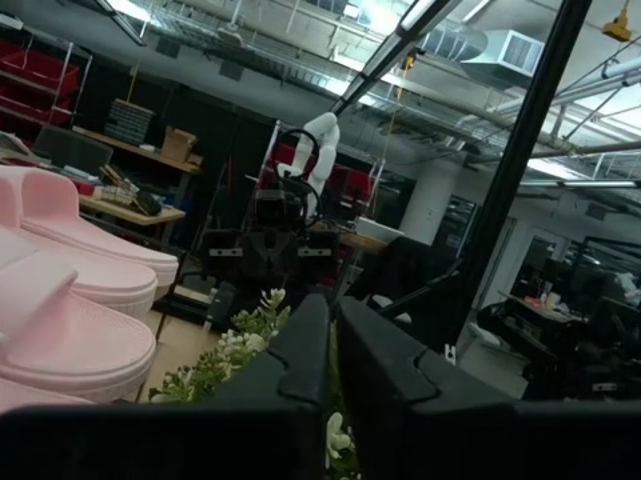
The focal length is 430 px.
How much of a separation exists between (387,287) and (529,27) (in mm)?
2621

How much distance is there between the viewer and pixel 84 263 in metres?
0.287

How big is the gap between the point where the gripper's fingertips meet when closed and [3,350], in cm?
12.4

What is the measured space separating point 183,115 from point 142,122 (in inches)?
18.53

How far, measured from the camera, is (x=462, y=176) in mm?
5029

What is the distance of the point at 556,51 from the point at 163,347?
31.74 inches

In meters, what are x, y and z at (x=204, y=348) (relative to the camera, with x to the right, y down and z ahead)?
(-0.176, 0.165, 0.644)

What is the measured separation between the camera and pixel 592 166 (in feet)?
15.841

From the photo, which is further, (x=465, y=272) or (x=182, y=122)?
(x=182, y=122)

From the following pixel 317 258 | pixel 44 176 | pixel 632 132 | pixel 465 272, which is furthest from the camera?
pixel 632 132

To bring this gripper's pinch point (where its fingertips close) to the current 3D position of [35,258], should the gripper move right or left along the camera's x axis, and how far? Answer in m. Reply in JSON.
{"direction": "left", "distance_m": 0.151}

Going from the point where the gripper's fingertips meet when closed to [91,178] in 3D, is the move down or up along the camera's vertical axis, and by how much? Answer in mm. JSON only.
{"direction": "up", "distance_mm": 404}

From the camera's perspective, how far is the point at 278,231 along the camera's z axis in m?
0.632

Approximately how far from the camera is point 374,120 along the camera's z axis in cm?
497.7

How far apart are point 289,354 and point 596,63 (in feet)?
13.413

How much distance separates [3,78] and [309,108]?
3.427 m

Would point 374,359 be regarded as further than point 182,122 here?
No

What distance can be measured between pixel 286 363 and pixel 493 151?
208.22 inches

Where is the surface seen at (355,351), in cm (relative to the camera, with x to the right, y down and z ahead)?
(0.7, 2.2, 8.5)

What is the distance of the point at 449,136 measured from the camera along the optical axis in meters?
4.995

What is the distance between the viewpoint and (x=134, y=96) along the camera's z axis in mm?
4622

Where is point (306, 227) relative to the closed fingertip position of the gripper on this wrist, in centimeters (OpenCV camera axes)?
(-2.5, -3.9, 54.9)

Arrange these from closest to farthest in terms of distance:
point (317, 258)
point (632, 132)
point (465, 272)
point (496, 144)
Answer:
point (317, 258)
point (465, 272)
point (632, 132)
point (496, 144)

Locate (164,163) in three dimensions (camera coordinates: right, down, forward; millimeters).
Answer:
(-1662, -818, 4515)

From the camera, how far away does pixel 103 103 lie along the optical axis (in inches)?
182.10

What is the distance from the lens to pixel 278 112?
4.889 meters

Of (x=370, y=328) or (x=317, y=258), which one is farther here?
(x=317, y=258)
